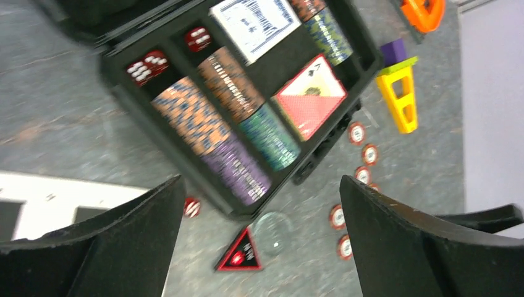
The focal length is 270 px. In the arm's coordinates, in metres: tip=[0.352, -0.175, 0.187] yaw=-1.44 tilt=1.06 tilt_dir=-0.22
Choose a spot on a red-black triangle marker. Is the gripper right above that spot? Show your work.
Red-black triangle marker: at (239, 259)
Going straight down, the gripper lands at: (195, 177)
Error right in the image ≈ 0.071 m
Error up in the image ≈ -0.102 m
Image right, in the arm's axes = (cos(yaw), sin(yaw)) = (cos(-1.44), sin(-1.44)) = (0.130, -0.991)
Image up, in the arm's axes = (-sin(yaw), cos(yaw)) = (0.991, 0.130)
Move = error right · image right + error up · image up = 0.071 · (0.130, -0.991) + (-0.102) · (0.991, 0.130) = (-0.092, -0.084) m
Goal = tip + move = (0.352, -0.175) + (-0.092, -0.084) = (0.260, -0.259) m
Length of the move = √((-0.092)² + (-0.084)²) = 0.125 m
Lined up (within 0.02 m)? 0.125 ≥ 0.02, so no
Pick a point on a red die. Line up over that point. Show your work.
Red die: at (197, 36)
Going straight down, the gripper lands at: (195, 177)
Error right in the image ≈ 0.000 m
Error up in the image ≈ 0.140 m
Image right, in the arm's axes = (cos(yaw), sin(yaw)) = (cos(-1.44), sin(-1.44)) = (0.130, -0.991)
Image up, in the arm's axes = (-sin(yaw), cos(yaw)) = (0.991, 0.130)
Move = error right · image right + error up · image up = 0.000 · (0.130, -0.991) + 0.140 · (0.991, 0.130) = (0.139, 0.018) m
Goal = tip + move = (0.352, -0.175) + (0.139, 0.018) = (0.491, -0.157) m
Length of the move = √(0.139² + 0.018²) = 0.140 m
Already lined up (within 0.02 m)? 0.140 ≥ 0.02, so no
